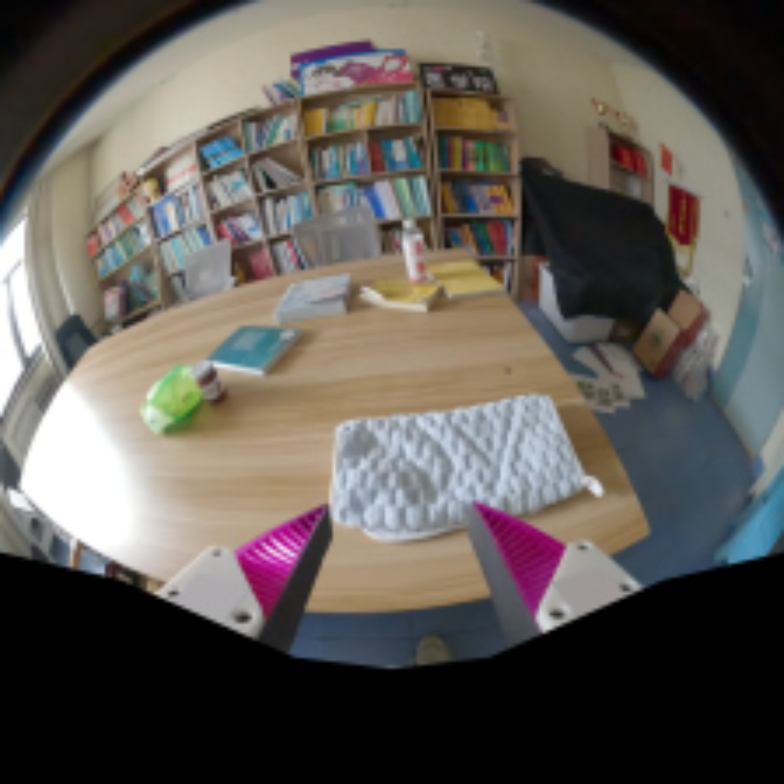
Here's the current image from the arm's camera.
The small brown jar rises 0.092 m from the table.
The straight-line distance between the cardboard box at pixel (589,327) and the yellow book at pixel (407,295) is 1.581 m.
